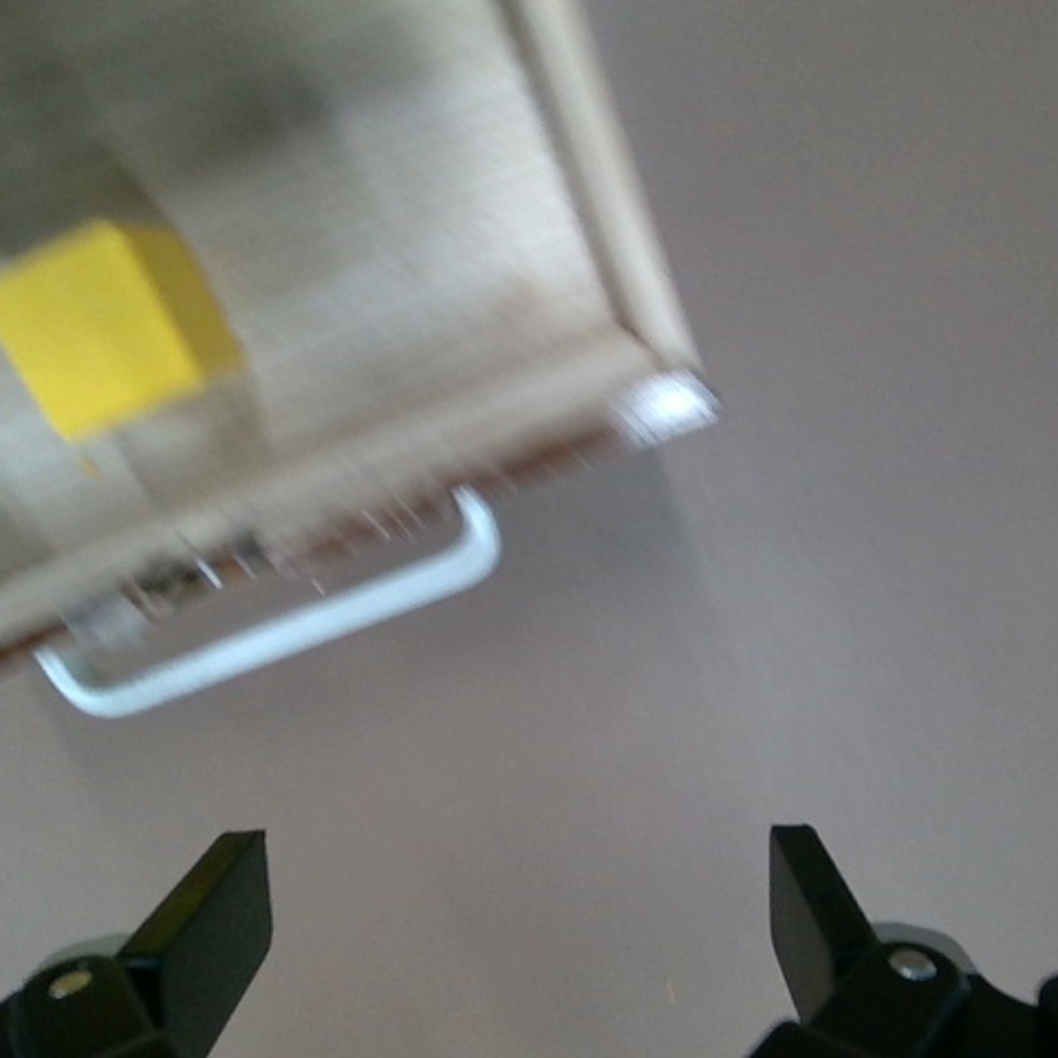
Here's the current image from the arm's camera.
<question>How wide should I open the fingers to get around the yellow block? Measure in cm.</question>
<answer>I'd say 6.5 cm.</answer>
<question>Compare the depth of the yellow block and the white handle; which is closer to the camera?</question>
<answer>The yellow block is in front.</answer>
<question>How far is the white handle at (450,571) to the yellow block at (109,320)? Measure in cm.</question>
<answer>About 22.4 cm, straight-line.</answer>
<question>what depth is the drawer at
Measure in cm.</question>
<answer>Around 28.7 cm.</answer>
